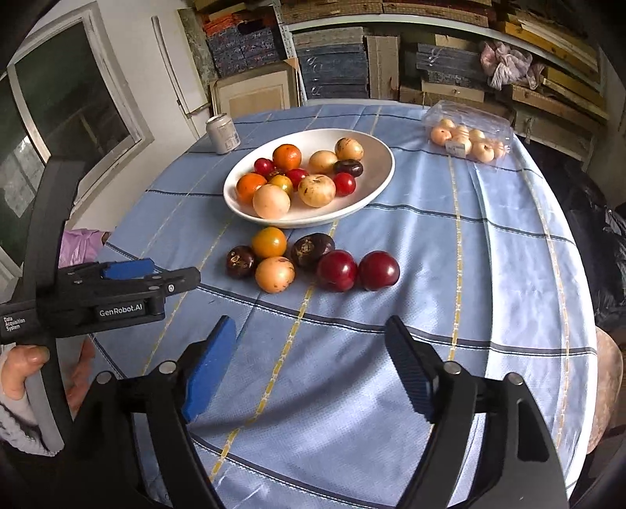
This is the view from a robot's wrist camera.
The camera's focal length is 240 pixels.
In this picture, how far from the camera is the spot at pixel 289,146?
35.4 centimeters
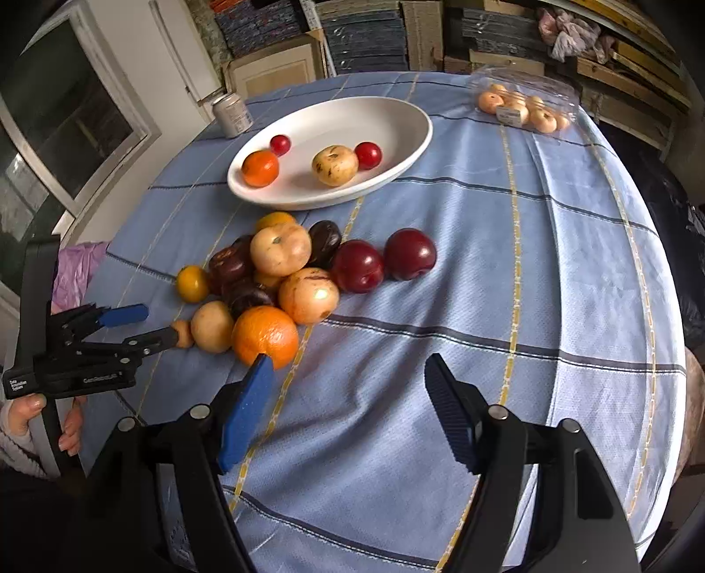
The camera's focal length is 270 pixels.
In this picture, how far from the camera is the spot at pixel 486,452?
6.2 centimeters
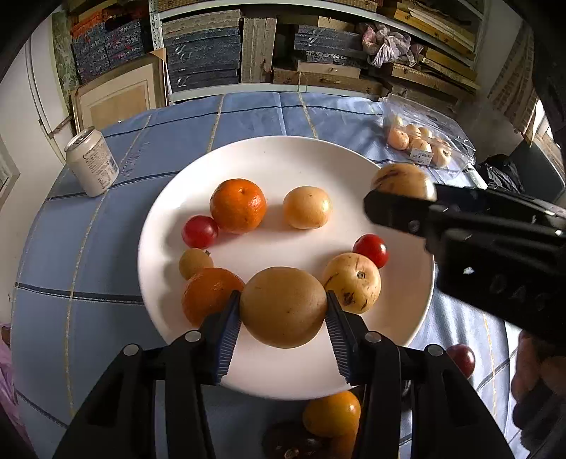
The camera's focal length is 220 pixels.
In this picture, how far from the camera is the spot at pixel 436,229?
6.7 centimeters
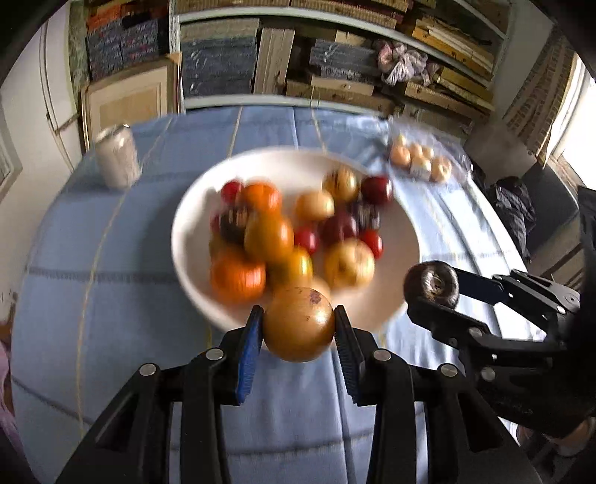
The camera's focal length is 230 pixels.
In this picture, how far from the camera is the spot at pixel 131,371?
14.5 centimeters
